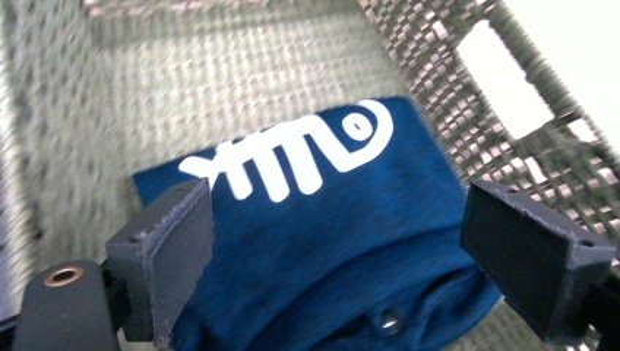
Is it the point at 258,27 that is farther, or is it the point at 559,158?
the point at 258,27

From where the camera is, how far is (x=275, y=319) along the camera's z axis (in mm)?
204

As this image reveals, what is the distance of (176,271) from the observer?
0.254 feet

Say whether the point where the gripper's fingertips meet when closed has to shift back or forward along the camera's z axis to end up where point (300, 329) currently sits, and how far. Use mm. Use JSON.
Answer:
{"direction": "forward", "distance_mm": 86}

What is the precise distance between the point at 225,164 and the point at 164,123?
59mm

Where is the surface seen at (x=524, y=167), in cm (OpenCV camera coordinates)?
(14.3, -0.6, 21.0)

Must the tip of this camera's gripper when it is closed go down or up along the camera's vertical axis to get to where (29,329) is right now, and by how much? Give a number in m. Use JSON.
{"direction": "down", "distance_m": 0.016}

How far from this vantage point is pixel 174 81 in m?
0.262

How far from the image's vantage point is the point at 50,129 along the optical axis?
0.141 metres

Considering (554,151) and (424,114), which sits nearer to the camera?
(554,151)

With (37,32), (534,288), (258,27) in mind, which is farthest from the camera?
(258,27)

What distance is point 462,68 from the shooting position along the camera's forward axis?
23.4 centimetres

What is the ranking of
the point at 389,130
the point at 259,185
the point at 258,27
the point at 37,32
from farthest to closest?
1. the point at 258,27
2. the point at 389,130
3. the point at 259,185
4. the point at 37,32

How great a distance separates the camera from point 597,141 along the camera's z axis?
0.541 ft

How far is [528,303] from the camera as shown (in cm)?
7.4

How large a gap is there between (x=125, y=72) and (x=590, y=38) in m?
0.517

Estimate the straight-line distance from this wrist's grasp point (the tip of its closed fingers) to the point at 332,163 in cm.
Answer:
14.1

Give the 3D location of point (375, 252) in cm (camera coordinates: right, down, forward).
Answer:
(4.7, 5.5, 22.8)

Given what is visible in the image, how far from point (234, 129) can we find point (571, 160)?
0.737 feet

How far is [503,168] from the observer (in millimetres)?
225

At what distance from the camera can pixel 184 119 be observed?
25.2 cm

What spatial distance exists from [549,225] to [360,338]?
0.165 meters

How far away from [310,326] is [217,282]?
6.7cm

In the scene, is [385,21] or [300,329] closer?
[300,329]

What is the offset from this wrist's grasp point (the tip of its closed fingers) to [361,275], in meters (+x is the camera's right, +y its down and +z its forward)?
(0.026, 0.061, 0.103)

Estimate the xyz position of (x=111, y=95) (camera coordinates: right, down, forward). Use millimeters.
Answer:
(-156, -63, 248)

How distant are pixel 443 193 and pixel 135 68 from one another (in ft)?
0.894
